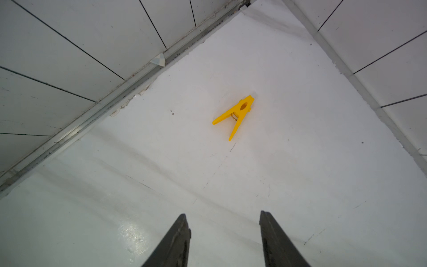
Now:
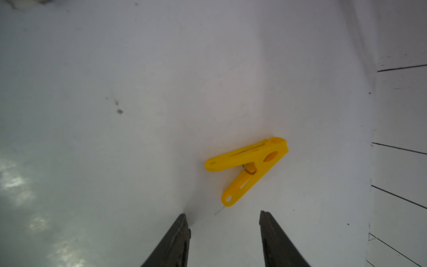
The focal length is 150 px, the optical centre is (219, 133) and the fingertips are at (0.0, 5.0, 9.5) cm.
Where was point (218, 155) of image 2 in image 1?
[218, 116]
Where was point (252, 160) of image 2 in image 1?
[233, 111]
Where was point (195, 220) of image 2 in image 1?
[218, 158]
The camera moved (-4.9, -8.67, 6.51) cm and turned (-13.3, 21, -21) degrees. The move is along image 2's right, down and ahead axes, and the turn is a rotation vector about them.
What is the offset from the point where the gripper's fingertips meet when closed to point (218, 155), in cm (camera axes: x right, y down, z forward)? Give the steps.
Match in image 1: (218, 116)
Lens distortion: small
Without the rotation = (218, 116) rotated by (13.3, -21, 21) degrees = (174, 67)
Disparity in y = 67 - 155 = -88 px
Pixels from centre = 67 - 133 = -66 px
Depth = (focal length * move down - pixels from centre * move ahead) / disparity = (150 * (-8.67) - (-66) * 6.51) / (-88) = (-1300.5 - (-429.66)) / (-88) = -870.84 / (-88) = 9.9 cm
Right of the camera = (x - centre x) * depth / focal length = (218 - 219) * 9.9 / 150 = -0.1 cm
Down from the camera = (y - centre y) * depth / focal length = (155 - 133) * 9.9 / 150 = 1.5 cm
From the fingertips = (right, down, depth) - fingertips = (-0.1, 1.5, 9.9) - (0.0, 5.0, 9.5) = (-0.1, -3.5, 0.4) cm
Is that point where the fingertips would close? no
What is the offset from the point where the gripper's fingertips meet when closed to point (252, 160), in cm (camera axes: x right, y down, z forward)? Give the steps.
Match in image 1: (233, 111)
Lens distortion: small
Without the rotation = (233, 111) rotated by (13.3, -21, 21) degrees = (192, 70)
Disparity in y = 70 - 160 = -90 px
Pixels from centre = 70 - 133 = -63 px
Depth = (focal length * move down - pixels from centre * move ahead) / disparity = (150 * (-8.67) - (-63) * 6.51) / (-90) = (-1300.5 - (-410.13)) / (-90) = -890.37 / (-90) = 9.9 cm
Right of the camera = (x - centre x) * depth / focal length = (252 - 219) * 9.9 / 150 = 2.2 cm
Down from the camera = (y - centre y) * depth / focal length = (160 - 133) * 9.9 / 150 = 1.8 cm
From the fingertips = (right, down, depth) - fingertips = (2.2, 1.8, 9.9) - (0.0, 5.0, 9.5) = (2.2, -3.2, 0.4) cm
Is that point where the fingertips would close? no
